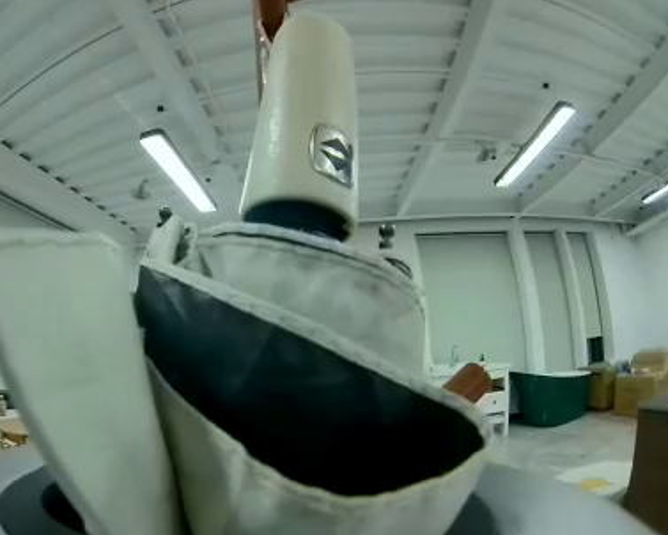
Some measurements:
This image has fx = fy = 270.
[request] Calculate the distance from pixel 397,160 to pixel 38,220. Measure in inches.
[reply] They're about 151.4in apart.
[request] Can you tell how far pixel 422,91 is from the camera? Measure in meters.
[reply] Roughly 1.960m.
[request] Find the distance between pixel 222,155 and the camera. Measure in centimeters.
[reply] About 209.5cm.
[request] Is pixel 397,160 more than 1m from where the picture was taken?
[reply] Yes
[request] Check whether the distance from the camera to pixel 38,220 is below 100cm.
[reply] No
